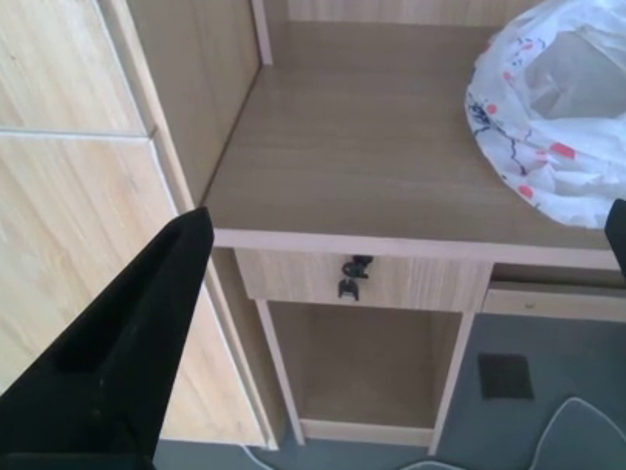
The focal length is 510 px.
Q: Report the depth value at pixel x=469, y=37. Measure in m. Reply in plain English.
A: The depth is 0.735 m.
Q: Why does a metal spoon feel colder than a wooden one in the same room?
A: Metal conducts heat away from your hand faster than wood does.
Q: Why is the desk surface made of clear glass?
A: It isn't glass; the desk surface has a brown wood-look finish.
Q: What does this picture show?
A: It shows a wooden desk with a crumpled white plastic bag on top, a small drawer with keys hanging from it above an open compartment, and dark gripper fingers at the edges of the view.
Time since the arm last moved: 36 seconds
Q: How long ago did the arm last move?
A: 36 seconds ago
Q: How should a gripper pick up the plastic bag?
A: Pinch a gathered part of the thin plastic gently and lift slowly so it doesn't tear.
